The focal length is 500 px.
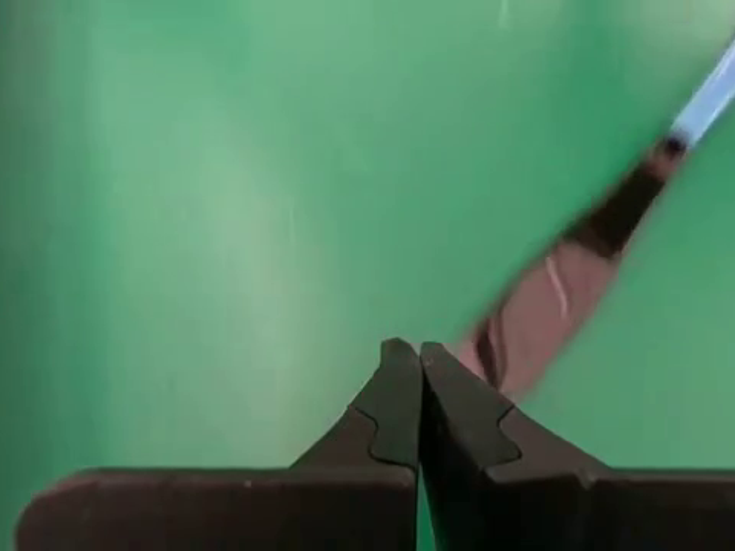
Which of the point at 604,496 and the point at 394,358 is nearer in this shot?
the point at 604,496

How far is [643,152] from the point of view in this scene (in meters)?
0.153

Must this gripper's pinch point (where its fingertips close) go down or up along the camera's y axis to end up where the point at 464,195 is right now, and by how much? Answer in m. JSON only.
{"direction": "up", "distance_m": 0.044}

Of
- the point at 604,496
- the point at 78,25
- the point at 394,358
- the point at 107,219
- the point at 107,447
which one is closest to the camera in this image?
the point at 604,496

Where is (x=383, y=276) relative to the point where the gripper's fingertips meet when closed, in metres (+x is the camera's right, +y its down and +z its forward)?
(-0.008, -0.020, 0.029)

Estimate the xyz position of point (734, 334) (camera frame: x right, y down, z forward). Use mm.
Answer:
(99, 16, 130)

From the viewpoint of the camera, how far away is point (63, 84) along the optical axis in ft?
0.560

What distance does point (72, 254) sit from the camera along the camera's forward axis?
14.6cm

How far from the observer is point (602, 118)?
158 millimetres

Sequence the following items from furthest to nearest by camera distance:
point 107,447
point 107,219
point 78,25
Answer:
point 78,25, point 107,219, point 107,447

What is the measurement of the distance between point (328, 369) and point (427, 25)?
124mm

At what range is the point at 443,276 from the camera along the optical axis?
13.8cm

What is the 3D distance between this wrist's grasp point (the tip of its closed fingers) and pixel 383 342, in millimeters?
23

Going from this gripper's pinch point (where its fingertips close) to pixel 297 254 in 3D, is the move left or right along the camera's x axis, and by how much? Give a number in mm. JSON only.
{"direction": "left", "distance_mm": 32}

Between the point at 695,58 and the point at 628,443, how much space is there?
0.134m

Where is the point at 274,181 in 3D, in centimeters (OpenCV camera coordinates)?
(-2.8, -2.8, 15.0)

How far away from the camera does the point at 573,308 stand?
0.434 feet

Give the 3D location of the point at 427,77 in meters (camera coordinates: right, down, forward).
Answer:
(0.020, -0.066, 0.165)

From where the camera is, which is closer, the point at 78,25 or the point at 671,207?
the point at 671,207

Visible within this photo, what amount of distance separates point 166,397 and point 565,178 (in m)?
0.130

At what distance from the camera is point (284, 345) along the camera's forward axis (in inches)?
5.22

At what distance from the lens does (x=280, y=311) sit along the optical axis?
13.5 cm

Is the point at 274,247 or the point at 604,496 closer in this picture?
the point at 604,496

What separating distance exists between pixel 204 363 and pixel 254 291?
0.91 inches

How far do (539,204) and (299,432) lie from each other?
0.093 metres

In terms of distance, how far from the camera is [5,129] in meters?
0.164

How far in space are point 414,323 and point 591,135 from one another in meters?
0.085
